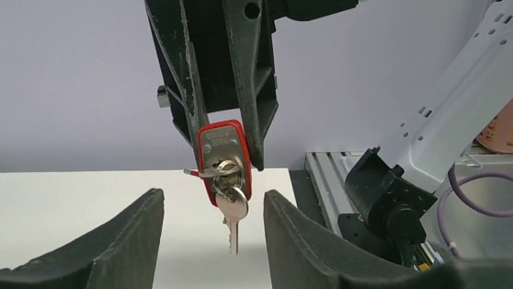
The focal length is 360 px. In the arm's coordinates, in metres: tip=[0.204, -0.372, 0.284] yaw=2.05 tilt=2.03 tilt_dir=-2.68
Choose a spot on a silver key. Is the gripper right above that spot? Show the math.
Silver key: at (232, 202)
Going straight down, the gripper lands at: (212, 195)
Error right in the picture ≈ 0.007 m
Error up in the picture ≈ -0.010 m
Picture right, in the arm's axes = (cos(yaw), sin(yaw)) = (cos(2.05), sin(2.05)) = (-0.461, 0.887)
Picture up, in the arm's axes = (-sin(yaw), cos(yaw)) = (-0.887, -0.461)
Move = error right * picture right + error up * picture up = 0.007 * (-0.461, 0.887) + (-0.010) * (-0.887, -0.461) = (0.006, 0.011) m
Goal = tip + move = (0.204, -0.372) + (0.006, 0.011) = (0.210, -0.361) m
Length of the move = sqrt(0.006^2 + 0.011^2) = 0.013 m
Lined up (within 0.02 m)? 0.013 < 0.02, so yes
